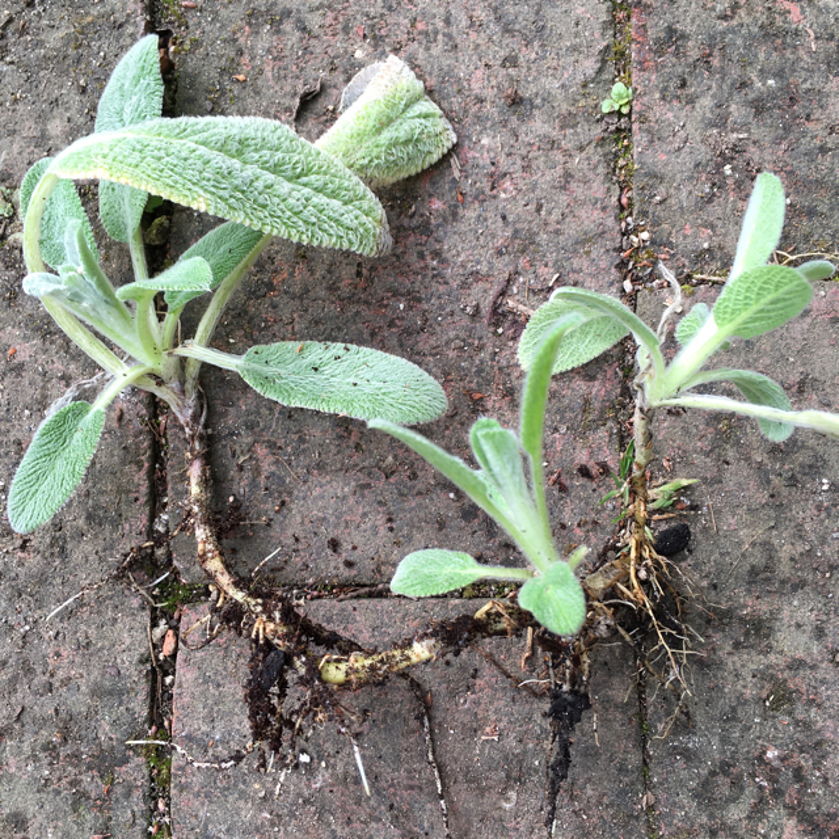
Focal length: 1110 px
Please give distance of the pale green stem at x=55, y=307 from the fuzzy green leaf at x=239, y=177. 5.5 centimeters.
what depth is the fuzzy green leaf at x=239, y=177 at 23.7 centimeters.
So how far away from us is the pale green stem at x=55, y=307 in this picture? 25.4 centimeters.
Check whether the distance from the camera to the surface at x=93, y=161 exceeds 10 centimeters. (Y/N) Y.
What's the length of the vector from the surface at x=182, y=608 to the surface at x=650, y=586? 11.6 centimeters.
Under 47 centimeters from the camera, the surface at x=682, y=527? (Y/N) Y.
What's the z-distance of the surface at x=650, y=586 from the camera? 25.5 centimeters.
